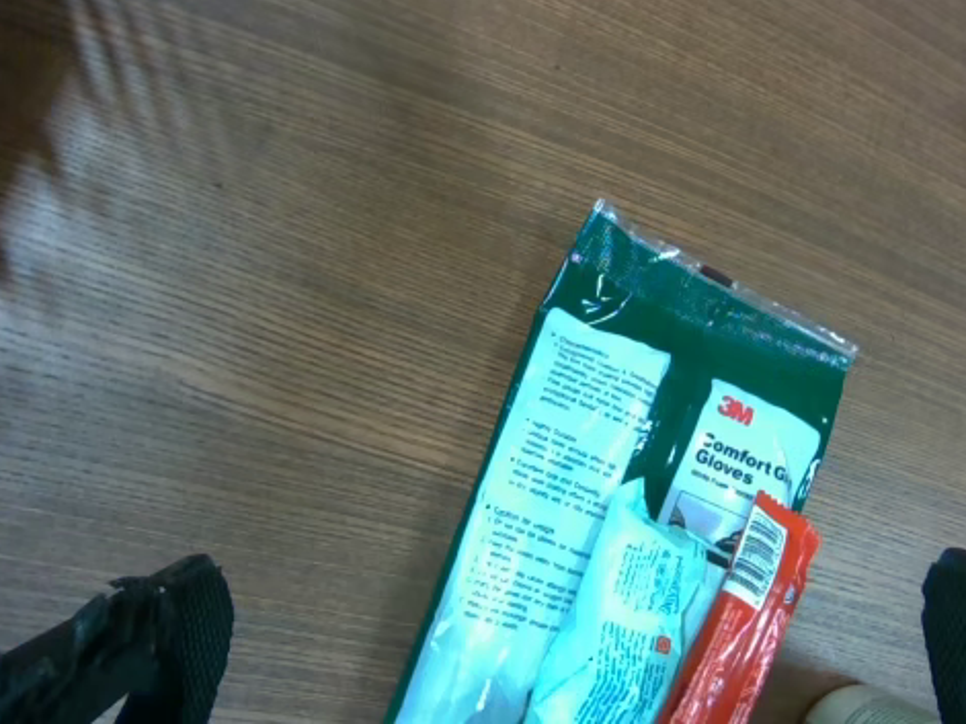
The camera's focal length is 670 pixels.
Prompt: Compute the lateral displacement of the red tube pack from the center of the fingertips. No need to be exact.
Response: 5 centimetres to the right.

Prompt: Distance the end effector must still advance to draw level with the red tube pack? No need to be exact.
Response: 8 centimetres.

